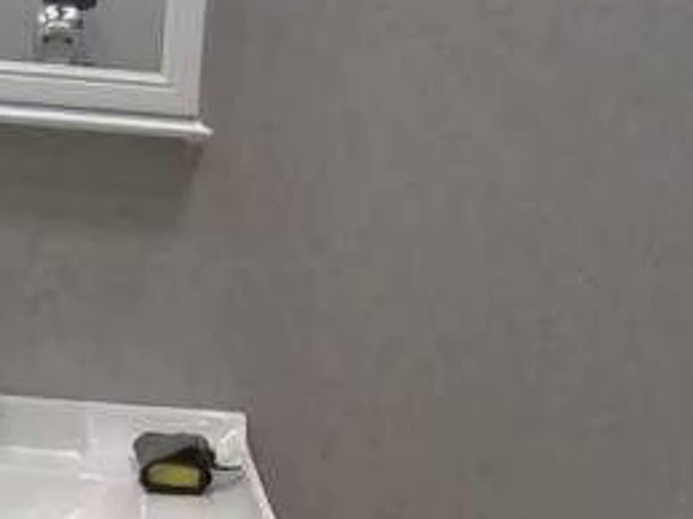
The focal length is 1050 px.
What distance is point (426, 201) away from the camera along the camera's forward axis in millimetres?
1502

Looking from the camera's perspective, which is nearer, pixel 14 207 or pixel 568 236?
pixel 14 207

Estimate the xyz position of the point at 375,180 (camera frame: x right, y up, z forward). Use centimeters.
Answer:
(3.6, 10.6, 148.3)

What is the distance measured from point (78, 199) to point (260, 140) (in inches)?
10.23

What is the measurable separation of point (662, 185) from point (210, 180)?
2.129ft

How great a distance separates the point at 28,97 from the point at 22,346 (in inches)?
13.46

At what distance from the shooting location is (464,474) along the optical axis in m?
1.538

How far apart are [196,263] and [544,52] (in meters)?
0.561

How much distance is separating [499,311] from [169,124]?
549 mm

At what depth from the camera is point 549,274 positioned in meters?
1.550

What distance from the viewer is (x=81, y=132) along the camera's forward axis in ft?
4.549

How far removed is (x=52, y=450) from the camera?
4.483ft

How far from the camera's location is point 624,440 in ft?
5.221

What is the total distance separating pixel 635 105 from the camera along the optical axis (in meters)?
1.561

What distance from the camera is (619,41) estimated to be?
154.8 centimetres

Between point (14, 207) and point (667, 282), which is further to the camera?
point (667, 282)

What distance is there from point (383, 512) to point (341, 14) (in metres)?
0.702

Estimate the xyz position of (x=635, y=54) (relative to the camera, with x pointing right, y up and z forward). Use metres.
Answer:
(0.393, 0.278, 1.556)

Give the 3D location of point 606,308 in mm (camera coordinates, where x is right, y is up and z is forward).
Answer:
(371, -76, 1572)

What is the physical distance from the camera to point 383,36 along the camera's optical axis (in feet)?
4.840
